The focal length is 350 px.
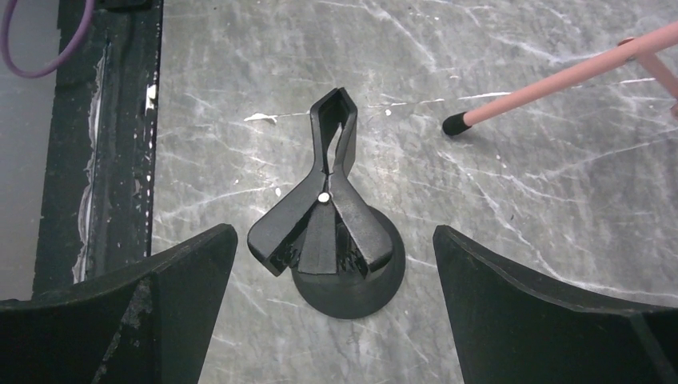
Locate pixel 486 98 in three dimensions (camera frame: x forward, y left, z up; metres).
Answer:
(0.367, -0.150, 0.098)

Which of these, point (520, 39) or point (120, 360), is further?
point (520, 39)

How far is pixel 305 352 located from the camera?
322mm

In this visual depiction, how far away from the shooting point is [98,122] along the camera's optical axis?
0.382 metres

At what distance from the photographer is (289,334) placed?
0.326 metres

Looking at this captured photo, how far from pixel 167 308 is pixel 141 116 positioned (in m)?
0.358

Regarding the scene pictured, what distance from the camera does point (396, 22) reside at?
1.290 feet

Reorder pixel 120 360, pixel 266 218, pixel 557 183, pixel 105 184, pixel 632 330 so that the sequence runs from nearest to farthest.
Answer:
pixel 632 330 → pixel 120 360 → pixel 266 218 → pixel 557 183 → pixel 105 184

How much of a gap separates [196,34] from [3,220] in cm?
28.7

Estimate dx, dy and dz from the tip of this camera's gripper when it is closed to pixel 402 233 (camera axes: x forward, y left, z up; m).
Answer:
(0.192, -0.062, -0.023)

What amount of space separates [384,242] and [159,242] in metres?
0.312

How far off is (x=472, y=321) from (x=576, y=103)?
1.161 feet

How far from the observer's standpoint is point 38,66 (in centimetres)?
40.3

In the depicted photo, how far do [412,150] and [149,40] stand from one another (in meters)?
0.334

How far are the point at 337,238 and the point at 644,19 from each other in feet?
1.515

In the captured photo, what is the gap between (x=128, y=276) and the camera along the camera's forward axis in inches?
3.51

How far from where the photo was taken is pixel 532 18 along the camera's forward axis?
15.13 inches

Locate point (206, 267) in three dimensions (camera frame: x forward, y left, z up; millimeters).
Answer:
(122, 49, -27)

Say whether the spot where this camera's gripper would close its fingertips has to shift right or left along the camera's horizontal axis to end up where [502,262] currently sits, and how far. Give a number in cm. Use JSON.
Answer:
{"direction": "right", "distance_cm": 5.1}

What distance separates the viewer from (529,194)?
1.122ft

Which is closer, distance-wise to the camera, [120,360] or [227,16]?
[120,360]

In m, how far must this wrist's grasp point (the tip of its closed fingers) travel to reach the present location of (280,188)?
0.219

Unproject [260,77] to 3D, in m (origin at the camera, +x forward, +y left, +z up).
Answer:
(0.388, 0.095, 0.127)

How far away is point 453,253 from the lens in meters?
0.120

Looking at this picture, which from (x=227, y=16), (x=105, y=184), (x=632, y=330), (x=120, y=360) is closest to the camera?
(x=632, y=330)

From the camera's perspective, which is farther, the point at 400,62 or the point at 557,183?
the point at 400,62

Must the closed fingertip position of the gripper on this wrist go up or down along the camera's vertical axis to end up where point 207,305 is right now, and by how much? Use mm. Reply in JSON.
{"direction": "down", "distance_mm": 22}
